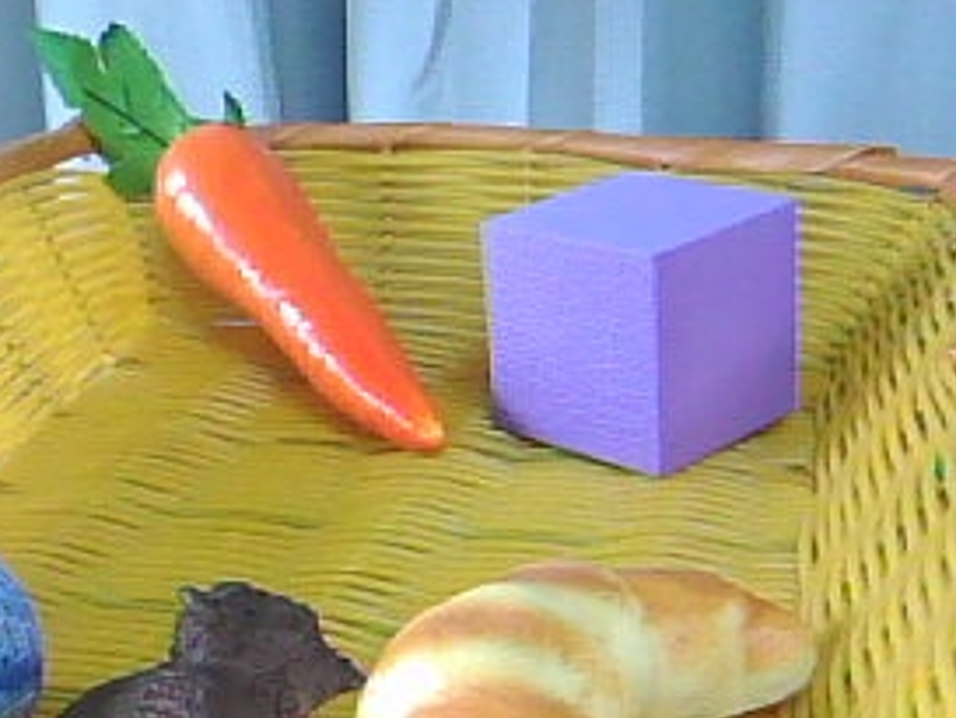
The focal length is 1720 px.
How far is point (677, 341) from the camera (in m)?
0.432
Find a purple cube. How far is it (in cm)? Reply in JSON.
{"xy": [642, 285], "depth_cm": 42.3}
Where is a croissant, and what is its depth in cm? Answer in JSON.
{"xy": [523, 688], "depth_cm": 28.7}
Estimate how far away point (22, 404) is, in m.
0.483
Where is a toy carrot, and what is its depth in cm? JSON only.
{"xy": [243, 225], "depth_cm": 50.0}
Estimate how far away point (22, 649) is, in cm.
31.3
